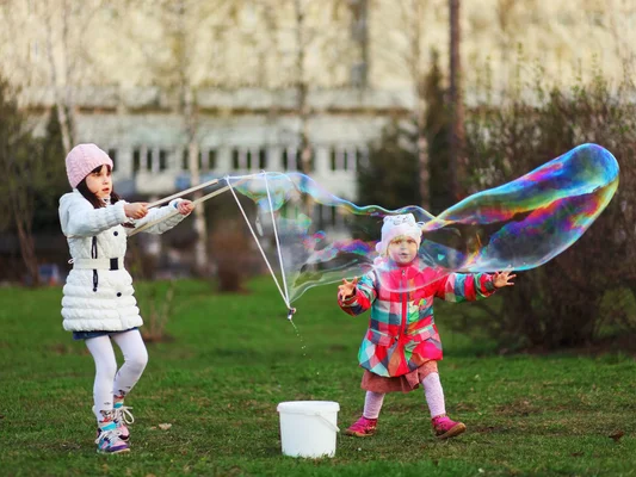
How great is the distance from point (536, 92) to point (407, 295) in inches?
254

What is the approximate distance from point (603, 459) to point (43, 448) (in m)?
3.43

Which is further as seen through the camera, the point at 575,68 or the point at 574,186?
the point at 575,68

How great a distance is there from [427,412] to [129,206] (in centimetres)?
354

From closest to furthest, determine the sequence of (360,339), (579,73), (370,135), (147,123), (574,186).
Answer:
1. (574,186)
2. (579,73)
3. (360,339)
4. (147,123)
5. (370,135)

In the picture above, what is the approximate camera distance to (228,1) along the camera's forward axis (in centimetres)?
3894

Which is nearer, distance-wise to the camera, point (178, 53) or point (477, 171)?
point (477, 171)

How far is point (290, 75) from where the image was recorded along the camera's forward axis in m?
42.8

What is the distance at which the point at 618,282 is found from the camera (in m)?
12.2

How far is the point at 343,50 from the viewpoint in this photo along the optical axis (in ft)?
134

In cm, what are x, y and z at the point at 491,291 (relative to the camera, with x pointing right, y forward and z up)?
(114, 747, -35)

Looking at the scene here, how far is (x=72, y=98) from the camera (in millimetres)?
27659

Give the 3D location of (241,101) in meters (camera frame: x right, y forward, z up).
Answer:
(-2.96, 44.03, 5.30)

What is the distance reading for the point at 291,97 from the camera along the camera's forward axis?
43782mm

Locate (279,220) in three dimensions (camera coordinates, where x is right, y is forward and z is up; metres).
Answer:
(-0.26, 7.87, 0.13)

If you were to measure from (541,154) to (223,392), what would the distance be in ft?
15.4

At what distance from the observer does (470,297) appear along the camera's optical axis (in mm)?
7581

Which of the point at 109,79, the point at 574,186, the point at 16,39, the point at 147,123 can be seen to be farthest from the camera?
the point at 147,123

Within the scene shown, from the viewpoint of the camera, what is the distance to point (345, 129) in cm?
5328

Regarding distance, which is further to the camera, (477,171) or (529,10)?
(529,10)

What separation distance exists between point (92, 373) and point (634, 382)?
5.92 m

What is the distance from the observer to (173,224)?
7.33 meters

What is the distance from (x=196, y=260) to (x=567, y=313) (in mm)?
22495
